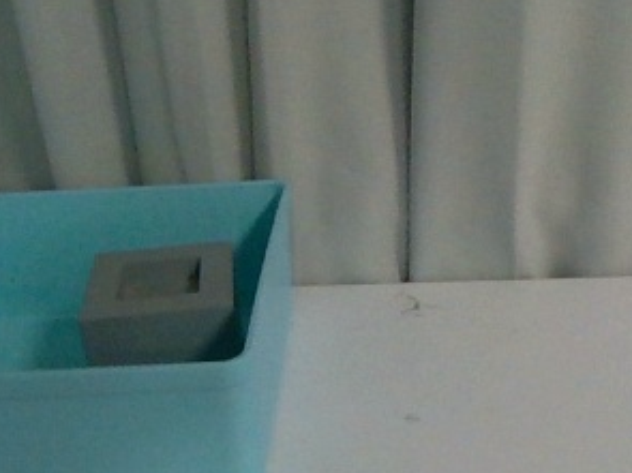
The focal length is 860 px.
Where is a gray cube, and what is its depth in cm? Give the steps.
Position in the image: (157, 302)
Opposite edges: (83, 312), (234, 299)
Size in pixels = sqrt((234 - 83)^2 + (312 - 299)^2) = 152 px
Real size: about 8.7 cm
Depth = focal length * real size / size in pixels = 860 * 8.7 / 152 = 49.2 cm
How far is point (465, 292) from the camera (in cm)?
67.4
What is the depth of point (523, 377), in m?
0.575
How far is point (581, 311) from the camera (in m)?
0.647
